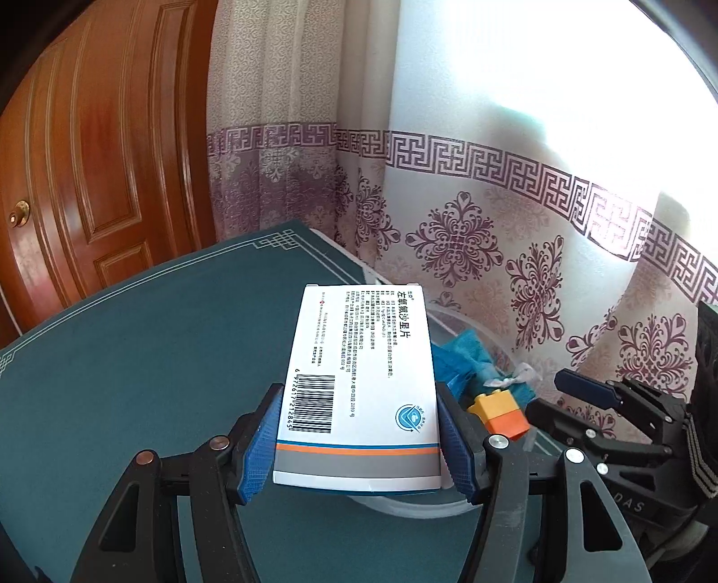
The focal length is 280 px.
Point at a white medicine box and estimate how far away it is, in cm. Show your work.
Position in the image: (359, 376)
Endpoints: (285, 389), (435, 388)
Span in the image = sqrt((435 - 285)^2 + (389 - 388)^2) = 150 px
Physical span ≈ 6.2 cm
Depth = focal length * physical span / span in the image = 280 * 6.2 / 150 = 11.6 cm
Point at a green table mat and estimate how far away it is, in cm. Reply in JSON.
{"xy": [156, 340], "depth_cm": 26.9}
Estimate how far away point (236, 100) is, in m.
0.313
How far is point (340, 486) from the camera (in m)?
0.086
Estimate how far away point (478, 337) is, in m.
0.287
